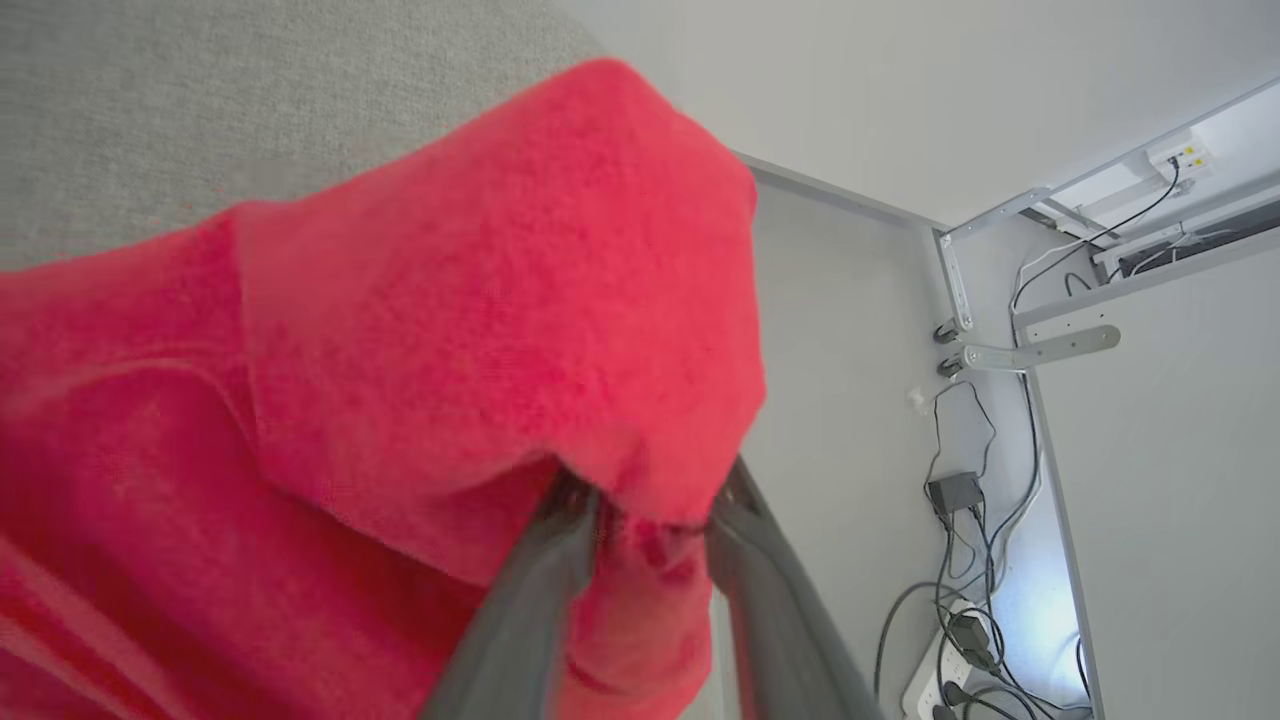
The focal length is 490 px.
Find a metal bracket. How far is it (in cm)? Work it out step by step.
Location: (1100, 338)
Edges: (939, 365), (1118, 340)
Apparent span = √((1118 − 939)² + (365 − 340)²) = 181 px
Actual span ≈ 21.2 cm
Depth = focal length × actual span ÷ apparent span = 490 × 21.2 ÷ 181 = 57.4 cm
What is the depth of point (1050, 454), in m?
0.64
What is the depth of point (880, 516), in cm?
52.8
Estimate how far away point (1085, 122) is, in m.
0.56
